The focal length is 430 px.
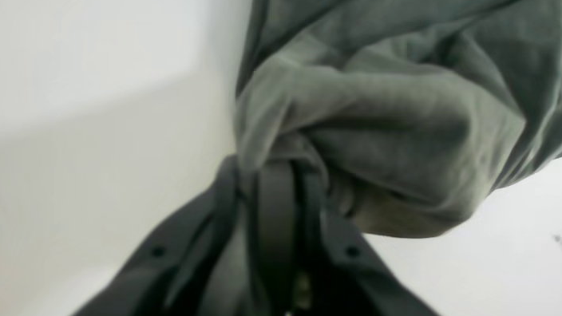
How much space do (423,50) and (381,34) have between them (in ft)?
0.056

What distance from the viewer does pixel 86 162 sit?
18.6 cm

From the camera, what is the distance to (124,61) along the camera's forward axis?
19.5 cm

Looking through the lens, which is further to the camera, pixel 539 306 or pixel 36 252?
pixel 539 306

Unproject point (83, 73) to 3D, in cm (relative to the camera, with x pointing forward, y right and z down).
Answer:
(18.9, -8.6, -3.6)

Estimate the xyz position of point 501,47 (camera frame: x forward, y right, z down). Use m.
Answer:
(0.186, 0.089, -0.044)

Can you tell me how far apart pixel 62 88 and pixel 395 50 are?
0.452ft

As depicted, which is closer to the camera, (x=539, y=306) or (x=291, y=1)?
(x=291, y=1)

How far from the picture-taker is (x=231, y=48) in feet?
0.685

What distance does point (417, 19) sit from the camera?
7.22 inches

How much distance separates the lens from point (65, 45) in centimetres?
18.8

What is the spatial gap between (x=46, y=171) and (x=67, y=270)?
1.72 inches

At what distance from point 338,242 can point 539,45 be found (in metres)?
0.147

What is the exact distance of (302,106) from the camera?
0.135 metres

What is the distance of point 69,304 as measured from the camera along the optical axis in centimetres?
17.8

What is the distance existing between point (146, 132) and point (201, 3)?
0.065 m

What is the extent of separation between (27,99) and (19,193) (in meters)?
0.040

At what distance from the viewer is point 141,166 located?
192 mm

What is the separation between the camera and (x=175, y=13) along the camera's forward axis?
0.203m

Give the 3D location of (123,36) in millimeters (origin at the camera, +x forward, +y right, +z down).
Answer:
(196, -70, -53)
